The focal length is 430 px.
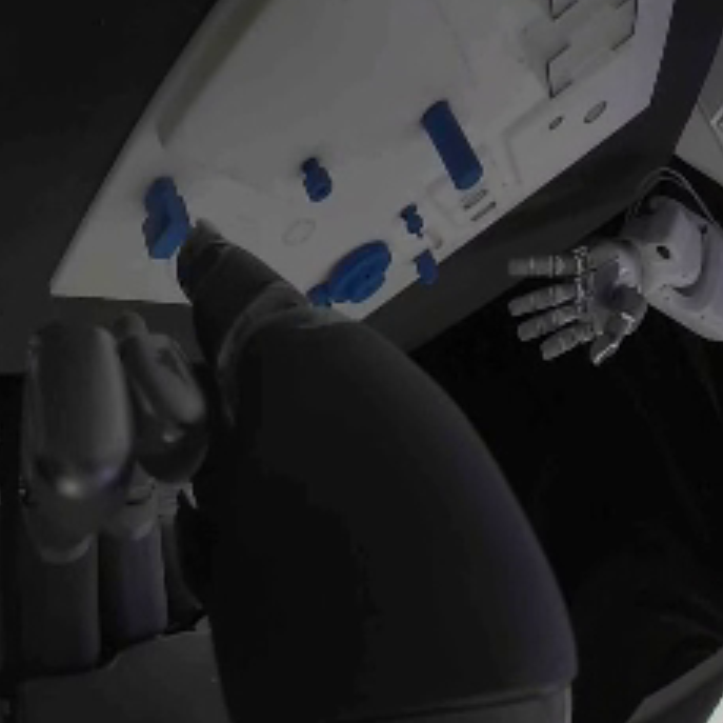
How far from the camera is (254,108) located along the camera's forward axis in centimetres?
15.4

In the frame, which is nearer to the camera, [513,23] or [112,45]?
[112,45]

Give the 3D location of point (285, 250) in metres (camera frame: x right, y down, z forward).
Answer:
(-0.052, -0.063, 0.296)

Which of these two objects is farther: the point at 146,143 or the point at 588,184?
the point at 588,184

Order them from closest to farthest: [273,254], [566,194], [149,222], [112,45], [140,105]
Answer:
[112,45] → [140,105] → [149,222] → [273,254] → [566,194]

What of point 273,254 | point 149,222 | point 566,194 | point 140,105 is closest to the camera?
point 140,105

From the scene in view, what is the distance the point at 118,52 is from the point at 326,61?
0.261 ft

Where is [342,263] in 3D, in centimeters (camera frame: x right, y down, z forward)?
(-1.5, -6.5, 35.5)

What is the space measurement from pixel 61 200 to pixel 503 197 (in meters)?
0.36

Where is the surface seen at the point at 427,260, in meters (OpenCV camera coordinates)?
(0.068, -0.080, 0.432)

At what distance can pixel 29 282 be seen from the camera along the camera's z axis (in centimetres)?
18.1

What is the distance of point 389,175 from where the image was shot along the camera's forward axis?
24.9cm

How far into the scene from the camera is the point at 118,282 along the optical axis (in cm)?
22.1

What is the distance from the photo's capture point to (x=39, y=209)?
0.15m

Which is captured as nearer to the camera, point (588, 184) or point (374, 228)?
point (374, 228)

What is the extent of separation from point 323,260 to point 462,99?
0.16 metres

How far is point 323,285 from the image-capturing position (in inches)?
14.83

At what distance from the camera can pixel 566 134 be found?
332mm

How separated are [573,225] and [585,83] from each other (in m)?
0.43

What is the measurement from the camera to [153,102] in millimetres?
143

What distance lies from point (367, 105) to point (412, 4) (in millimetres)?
46

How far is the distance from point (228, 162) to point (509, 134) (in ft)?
0.72

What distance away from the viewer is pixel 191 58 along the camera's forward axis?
0.436ft
